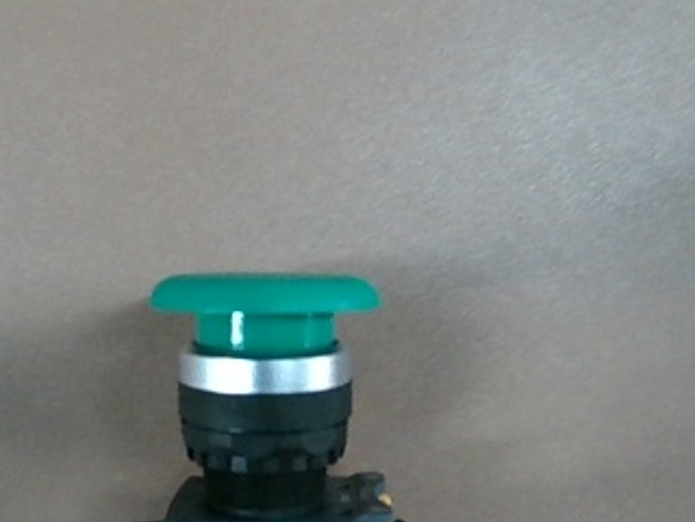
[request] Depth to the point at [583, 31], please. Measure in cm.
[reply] Approximately 18.0 cm.
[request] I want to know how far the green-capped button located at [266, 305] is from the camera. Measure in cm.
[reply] Approximately 12.7 cm.
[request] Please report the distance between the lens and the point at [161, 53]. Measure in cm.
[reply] Approximately 17.7 cm.
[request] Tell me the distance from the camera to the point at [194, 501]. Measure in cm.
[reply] Approximately 13.7 cm.
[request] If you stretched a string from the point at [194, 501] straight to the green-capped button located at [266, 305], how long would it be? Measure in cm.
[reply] Approximately 3.6 cm.
